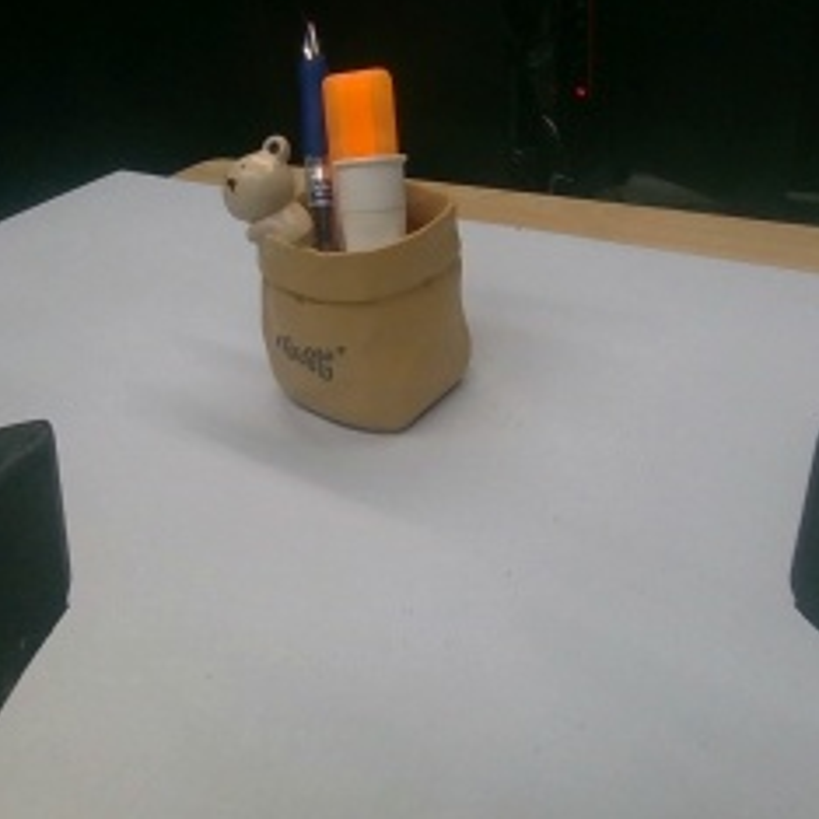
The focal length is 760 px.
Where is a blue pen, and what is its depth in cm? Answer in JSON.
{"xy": [313, 64], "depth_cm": 30.2}
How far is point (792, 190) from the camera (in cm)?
160.5
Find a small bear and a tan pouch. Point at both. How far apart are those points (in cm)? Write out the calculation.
Small bear: pixel (264, 204), depth ≈ 27.3 cm
Tan pouch: pixel (362, 309), depth ≈ 26.6 cm
Offset in the image plane ≈ 5.2 cm
Depth offset = 27.3 − 26.6 = 0.7 cm
Distance = √(offset in the image plane² + depth offset²) = √(5.2² + 0.7²) = 5.2 cm
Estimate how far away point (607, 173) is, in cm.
201.9
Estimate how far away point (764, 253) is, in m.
0.408
